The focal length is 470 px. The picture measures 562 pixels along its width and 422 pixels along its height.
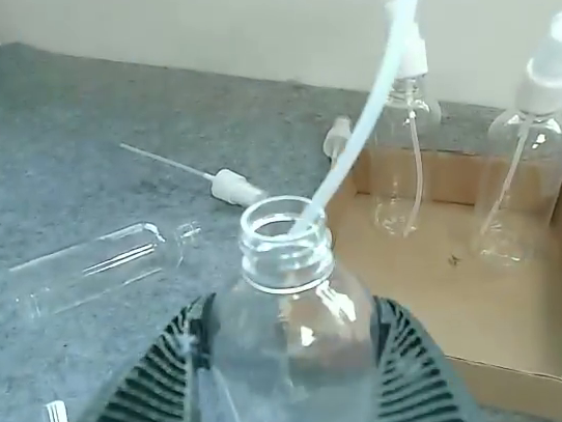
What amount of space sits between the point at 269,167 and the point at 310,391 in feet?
0.947

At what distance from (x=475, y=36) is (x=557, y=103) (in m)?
0.212

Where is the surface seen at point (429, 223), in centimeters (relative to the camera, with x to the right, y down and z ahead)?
(10.1, 0.8, 31.2)

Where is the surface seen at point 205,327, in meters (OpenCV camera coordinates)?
(-0.017, 0.027, 0.109)

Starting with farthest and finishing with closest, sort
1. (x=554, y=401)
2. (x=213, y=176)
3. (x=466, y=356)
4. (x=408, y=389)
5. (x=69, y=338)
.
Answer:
(x=213, y=176)
(x=69, y=338)
(x=466, y=356)
(x=554, y=401)
(x=408, y=389)

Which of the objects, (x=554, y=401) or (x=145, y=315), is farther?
(x=145, y=315)

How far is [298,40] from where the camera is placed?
47.0cm

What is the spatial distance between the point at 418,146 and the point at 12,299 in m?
0.270

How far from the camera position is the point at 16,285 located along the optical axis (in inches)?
12.47

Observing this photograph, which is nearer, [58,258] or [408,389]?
[408,389]

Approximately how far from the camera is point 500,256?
28.3cm

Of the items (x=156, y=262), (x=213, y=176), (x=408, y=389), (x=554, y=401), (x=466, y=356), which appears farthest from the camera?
(x=213, y=176)

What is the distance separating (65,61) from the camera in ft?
1.985

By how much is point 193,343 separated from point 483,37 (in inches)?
15.23

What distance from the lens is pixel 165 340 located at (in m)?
0.101

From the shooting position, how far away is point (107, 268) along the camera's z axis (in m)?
0.319

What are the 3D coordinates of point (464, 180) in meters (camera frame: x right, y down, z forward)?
(0.124, -0.020, 0.310)

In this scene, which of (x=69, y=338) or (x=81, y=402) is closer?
(x=81, y=402)

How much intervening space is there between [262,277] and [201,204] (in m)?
0.265

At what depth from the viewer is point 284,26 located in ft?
1.532

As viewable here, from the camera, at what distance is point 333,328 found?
10.3cm

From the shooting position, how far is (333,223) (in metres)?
0.306

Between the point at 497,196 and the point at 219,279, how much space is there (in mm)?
176
